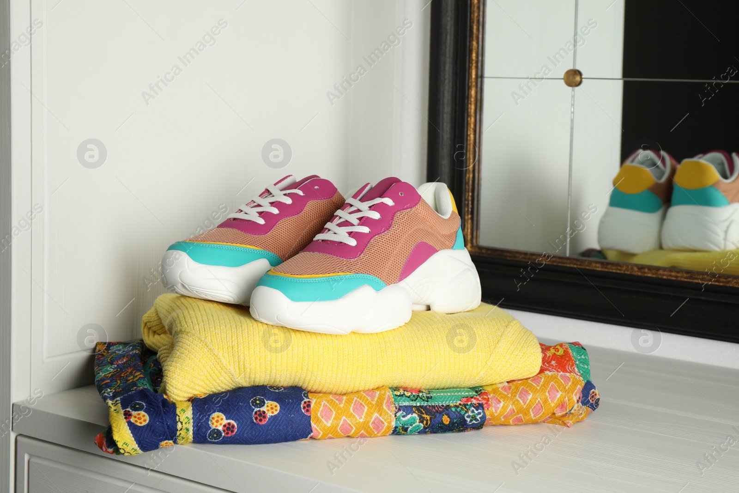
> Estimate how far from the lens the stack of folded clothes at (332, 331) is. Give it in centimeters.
Approximately 100.7 cm.
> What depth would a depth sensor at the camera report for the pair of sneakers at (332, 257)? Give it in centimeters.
Approximately 104.5 cm.
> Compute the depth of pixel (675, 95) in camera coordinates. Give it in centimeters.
Approximately 136.1 cm.
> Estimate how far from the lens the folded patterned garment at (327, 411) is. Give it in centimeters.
Approximately 99.6 cm.
